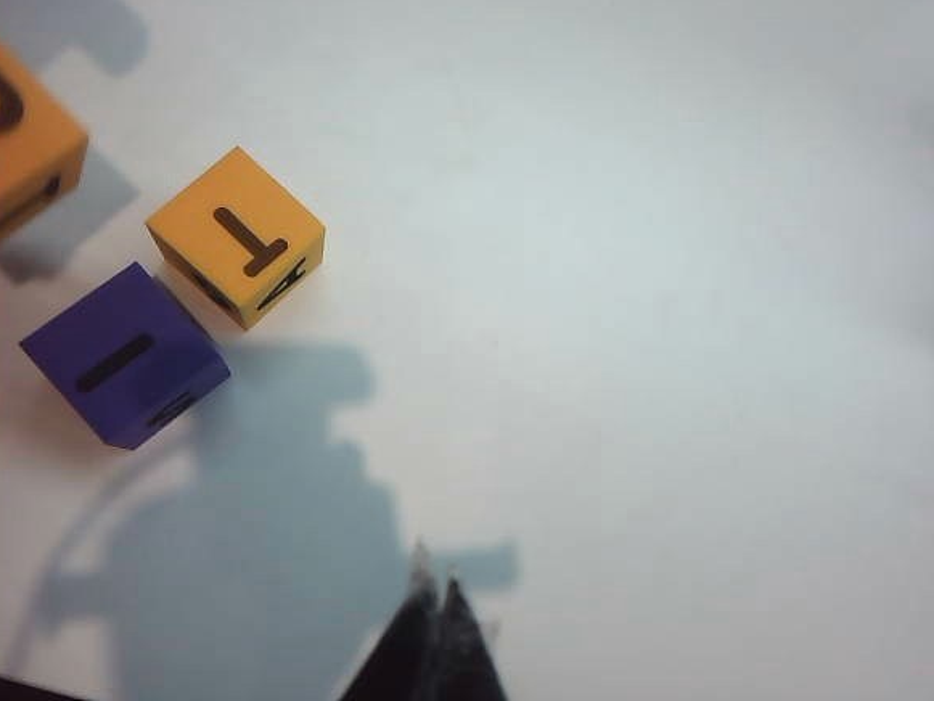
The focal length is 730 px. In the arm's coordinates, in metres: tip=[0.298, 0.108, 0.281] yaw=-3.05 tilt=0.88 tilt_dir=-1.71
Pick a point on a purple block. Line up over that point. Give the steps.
Purple block: pixel (124, 354)
Where the gripper would land: (337, 553)
Offset right in the picture: about -0.090 m
Offset up in the picture: about 0.073 m
Picture right, in the arm's axes = (cos(yaw), sin(yaw)) = (cos(-3.05), sin(-3.05)) = (-0.996, -0.091)
Picture up, in the arm's axes = (-sin(yaw), cos(yaw)) = (0.091, -0.996)
Move = offset right * picture right + offset up * picture up = -0.090 * (-0.996, -0.091) + 0.073 * (0.091, -0.996) = (0.096, -0.065) m
New position = tip + move = (0.298, 0.108) + (0.096, -0.065) = (0.394, 0.043) m
Distance to move = sqrt(0.096^2 + (-0.065)^2) = 0.116 m
Lined up before the move (within 0.02 m)? 0.116 >= 0.02, so no
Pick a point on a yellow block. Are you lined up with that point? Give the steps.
Yellow block: pixel (235, 230)
Where the gripper would land: (337, 553)
Offset right in the picture: about -0.057 m
Offset up in the picture: about 0.128 m
Picture right, in the arm's axes = (cos(yaw), sin(yaw)) = (cos(-3.05), sin(-3.05)) = (-0.996, -0.091)
Picture up, in the arm's axes = (-sin(yaw), cos(yaw)) = (0.091, -0.996)
Move = offset right * picture right + offset up * picture up = -0.057 * (-0.996, -0.091) + 0.128 * (0.091, -0.996) = (0.068, -0.122) m
New position = tip + move = (0.298, 0.108) + (0.068, -0.122) = (0.366, -0.014) m
Distance to move = sqrt(0.068^2 + (-0.122)^2) = 0.140 m
Lined up (within 0.02 m)? 0.140 >= 0.02, so no
